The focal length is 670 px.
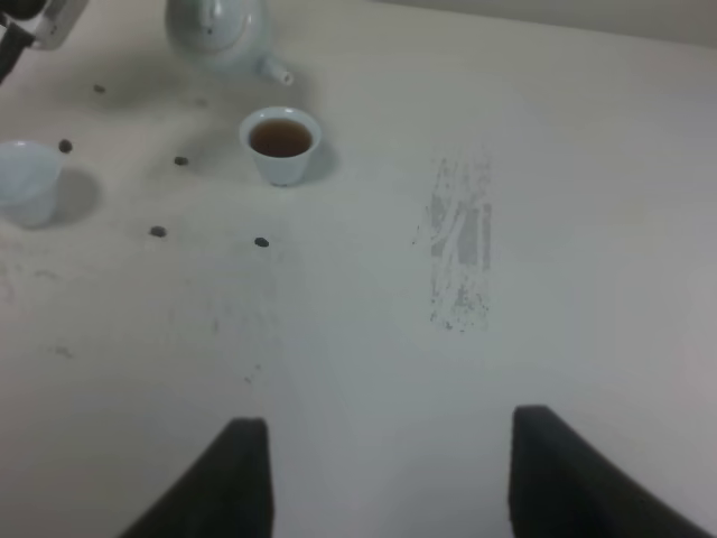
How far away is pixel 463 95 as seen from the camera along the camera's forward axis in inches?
22.13

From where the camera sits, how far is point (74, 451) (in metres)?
0.355

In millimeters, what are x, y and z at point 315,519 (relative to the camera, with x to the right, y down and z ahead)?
(-20, 122, 336)

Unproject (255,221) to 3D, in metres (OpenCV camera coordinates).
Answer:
(-0.069, -0.036, 0.464)

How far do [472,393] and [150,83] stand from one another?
36.9 cm

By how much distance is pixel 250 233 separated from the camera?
1.499 ft

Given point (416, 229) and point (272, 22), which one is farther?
point (272, 22)

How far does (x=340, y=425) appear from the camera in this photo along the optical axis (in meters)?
0.368

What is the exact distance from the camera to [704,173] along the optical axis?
50.8 centimetres

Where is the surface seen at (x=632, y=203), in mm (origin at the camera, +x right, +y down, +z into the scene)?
(197, -50, 486)

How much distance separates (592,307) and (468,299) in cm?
7.7

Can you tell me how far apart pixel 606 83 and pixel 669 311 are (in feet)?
0.789

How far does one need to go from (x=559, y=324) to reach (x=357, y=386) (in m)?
0.132

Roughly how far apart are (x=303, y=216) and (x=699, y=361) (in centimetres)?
26.5

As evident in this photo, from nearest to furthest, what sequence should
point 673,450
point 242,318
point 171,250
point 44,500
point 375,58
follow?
point 44,500
point 673,450
point 242,318
point 171,250
point 375,58

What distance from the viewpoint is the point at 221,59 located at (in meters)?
0.449

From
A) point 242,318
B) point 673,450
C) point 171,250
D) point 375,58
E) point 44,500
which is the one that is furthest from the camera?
point 375,58

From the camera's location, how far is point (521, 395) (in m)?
0.384

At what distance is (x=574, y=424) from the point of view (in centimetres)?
37.4

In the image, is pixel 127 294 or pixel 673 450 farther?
pixel 127 294

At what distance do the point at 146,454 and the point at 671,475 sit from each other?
274 millimetres

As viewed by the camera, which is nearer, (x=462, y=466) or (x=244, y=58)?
(x=462, y=466)

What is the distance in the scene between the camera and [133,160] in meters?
0.499
